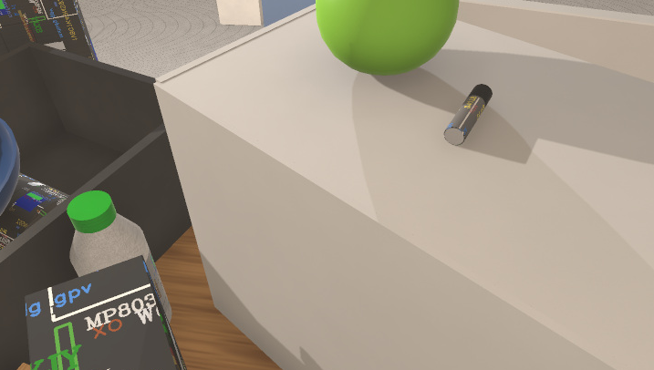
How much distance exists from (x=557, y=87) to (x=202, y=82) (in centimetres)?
20.2

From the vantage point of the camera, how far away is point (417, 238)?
0.708 ft

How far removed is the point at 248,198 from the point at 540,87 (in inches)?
6.85

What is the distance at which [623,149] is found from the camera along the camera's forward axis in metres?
0.256

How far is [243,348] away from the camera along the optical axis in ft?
1.413

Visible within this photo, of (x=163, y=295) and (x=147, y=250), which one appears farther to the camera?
(x=163, y=295)

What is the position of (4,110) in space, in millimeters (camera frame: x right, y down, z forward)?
(-363, -83, 577)

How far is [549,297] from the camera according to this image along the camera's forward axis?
19.4 cm

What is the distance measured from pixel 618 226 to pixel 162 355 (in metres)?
0.211

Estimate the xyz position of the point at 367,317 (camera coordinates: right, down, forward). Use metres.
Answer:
(0.021, 0.069, 0.272)

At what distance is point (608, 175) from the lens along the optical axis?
24.2 cm

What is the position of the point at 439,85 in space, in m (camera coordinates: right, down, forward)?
(0.063, -0.056, 0.302)

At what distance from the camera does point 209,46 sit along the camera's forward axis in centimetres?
272.2

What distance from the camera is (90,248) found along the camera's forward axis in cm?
36.3

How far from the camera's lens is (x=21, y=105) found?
1.950 feet

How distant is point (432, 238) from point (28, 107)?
56.3 centimetres

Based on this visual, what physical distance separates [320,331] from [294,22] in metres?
0.209

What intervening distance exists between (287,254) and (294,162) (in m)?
0.070

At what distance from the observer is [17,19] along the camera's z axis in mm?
587
